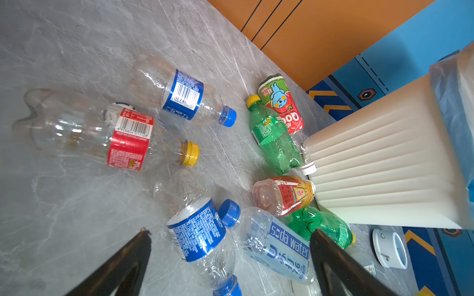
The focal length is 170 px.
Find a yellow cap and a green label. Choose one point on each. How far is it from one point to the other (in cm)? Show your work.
Yellow cap: at (191, 156), depth ≈ 21.2 cm
Green label: at (262, 130), depth ≈ 31.0 cm
Gap across the image ≈ 11.6 cm
Depth gap = 31.0 - 21.2 = 9.8 cm
Distance = sqrt(gap across the image^2 + depth gap^2) = sqrt(11.6^2 + 9.8^2) = 15.2 cm
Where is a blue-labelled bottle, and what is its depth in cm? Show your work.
Position in the image: (163, 87)
Edges: (172, 112), (192, 77)
Size in the image = sqrt((192 - 172)^2 + (112 - 77)^2) = 40 px
True size ≈ 5.4 cm
Distance from the camera = focal length * true size / size in the image = 170 * 5.4 / 40 = 23.0 cm
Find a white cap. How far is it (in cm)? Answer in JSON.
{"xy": [308, 169], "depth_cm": 34.5}
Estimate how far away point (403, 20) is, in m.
0.366
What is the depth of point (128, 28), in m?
0.270
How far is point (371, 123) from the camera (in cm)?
28.8
